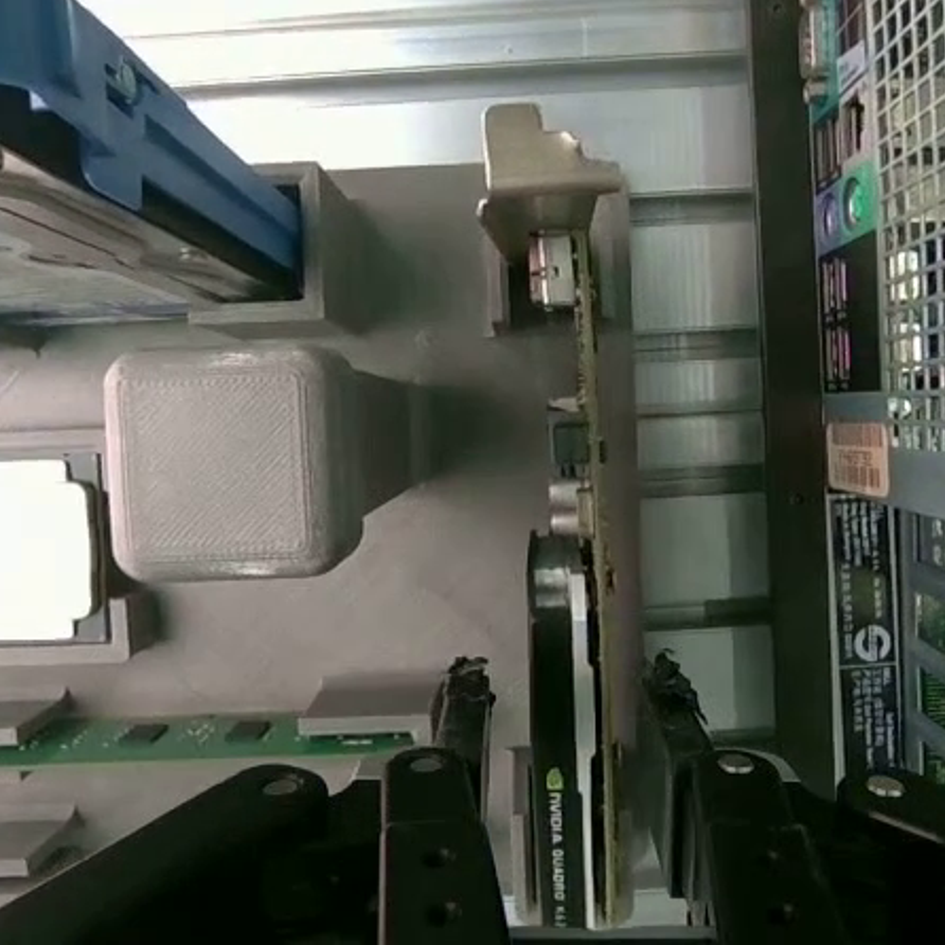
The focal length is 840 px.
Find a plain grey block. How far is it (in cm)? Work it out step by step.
Location: (229, 458)
Edge pixels: (242, 346), (251, 577)
Size in the image = √((251 - 242)² + (577 - 346)²) = 231 px
Actual size ≈ 2.8 cm
Distance = focal length × actual size / size in the image = 840 × 2.8 / 231 = 10.2 cm
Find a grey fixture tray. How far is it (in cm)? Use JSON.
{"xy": [424, 564], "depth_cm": 24.2}
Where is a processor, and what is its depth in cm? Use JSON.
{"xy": [18, 547], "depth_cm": 22.4}
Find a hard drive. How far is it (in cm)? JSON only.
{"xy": [1, 246], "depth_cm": 13.8}
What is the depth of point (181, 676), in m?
0.24
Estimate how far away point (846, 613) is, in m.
0.23
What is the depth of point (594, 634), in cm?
16.6
